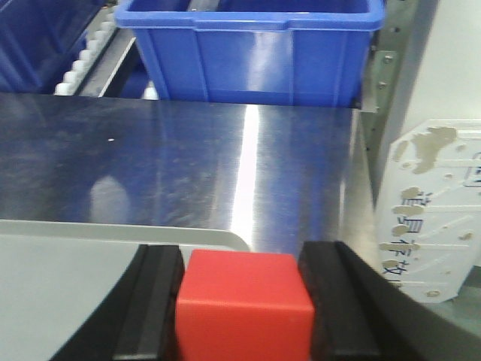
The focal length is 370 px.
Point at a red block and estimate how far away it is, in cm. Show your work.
Pixel: (244, 308)
Endpoints: (176, 304), (313, 304)
Size in pixels = 313 - 176 = 137 px
Actual size: about 3.3 cm
Depth = focal length * actual size / size in pixels = 370 * 3.3 / 137 = 8.9 cm
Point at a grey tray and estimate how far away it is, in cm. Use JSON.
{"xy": [113, 233], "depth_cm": 38.2}
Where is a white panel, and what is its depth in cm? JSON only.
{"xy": [432, 203], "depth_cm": 91.0}
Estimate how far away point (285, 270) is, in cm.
10.7
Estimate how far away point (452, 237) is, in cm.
99.2
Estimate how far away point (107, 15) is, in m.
0.81
